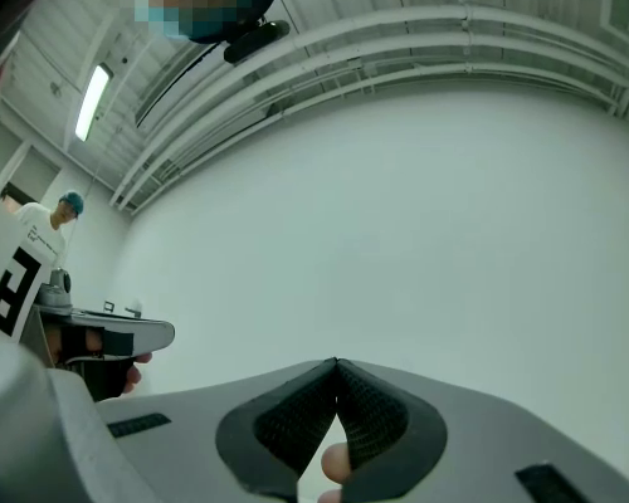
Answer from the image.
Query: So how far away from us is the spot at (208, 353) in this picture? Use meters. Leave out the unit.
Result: 0.67
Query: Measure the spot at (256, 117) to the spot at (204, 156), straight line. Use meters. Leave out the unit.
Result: 0.62
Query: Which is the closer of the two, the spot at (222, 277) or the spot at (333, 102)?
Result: spot at (222, 277)
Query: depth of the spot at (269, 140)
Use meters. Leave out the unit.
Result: 1.33
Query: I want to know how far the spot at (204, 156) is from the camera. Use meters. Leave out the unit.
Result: 1.59
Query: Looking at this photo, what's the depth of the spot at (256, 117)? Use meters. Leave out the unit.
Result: 1.36
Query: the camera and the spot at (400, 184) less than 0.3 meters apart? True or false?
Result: false
